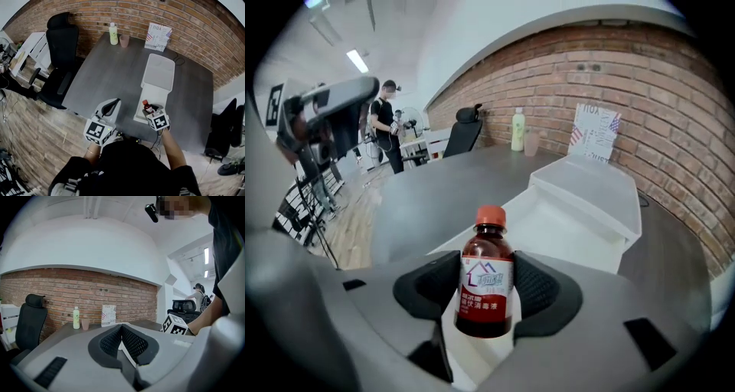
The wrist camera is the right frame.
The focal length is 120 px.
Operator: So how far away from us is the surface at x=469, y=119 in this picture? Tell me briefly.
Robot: The depth of the surface at x=469, y=119 is 90.7 cm.
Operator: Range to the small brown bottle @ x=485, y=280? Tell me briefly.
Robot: The small brown bottle @ x=485, y=280 has a depth from the camera of 7.6 cm.
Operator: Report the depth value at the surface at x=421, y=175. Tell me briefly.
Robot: Looking through the camera, the surface at x=421, y=175 is about 45.9 cm away.
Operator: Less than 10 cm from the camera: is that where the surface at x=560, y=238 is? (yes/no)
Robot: no
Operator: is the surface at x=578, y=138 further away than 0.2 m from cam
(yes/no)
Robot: yes
